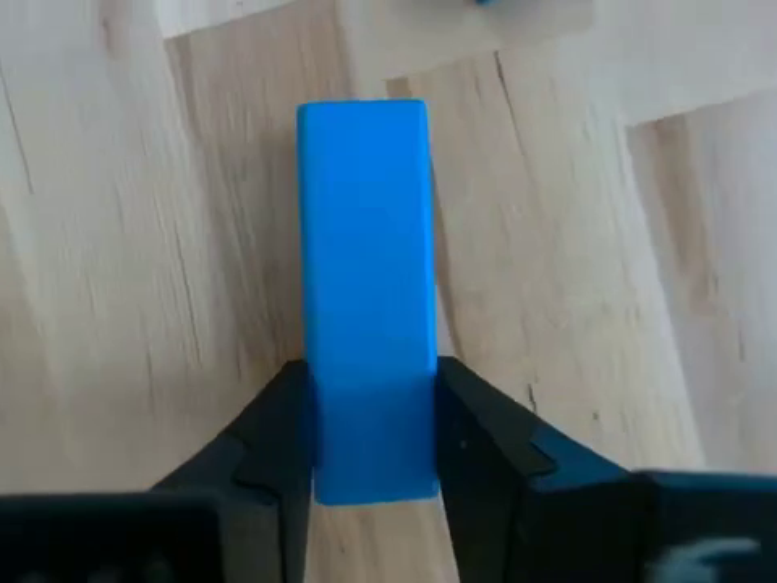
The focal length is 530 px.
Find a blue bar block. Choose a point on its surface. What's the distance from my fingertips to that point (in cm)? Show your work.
Where the fingertips would meet: at (369, 382), depth: about 10.9 cm
Blue bar block: at (363, 144), depth: about 9.5 cm
Ahead = object depth - fingertip depth = 9.5 - 10.9 = -1.4 cm
Right of the fingertips: about -0.2 cm
Down from the fingertips: about -4.5 cm
Total distance = sqrt(ahead^2 + right^2 + down^2) = sqrt((-1.4)^2 + (-0.2)^2 + (-4.5)^2) = 4.7 cm
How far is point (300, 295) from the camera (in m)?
0.113
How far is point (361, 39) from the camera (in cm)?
11.0
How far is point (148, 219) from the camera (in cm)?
11.4
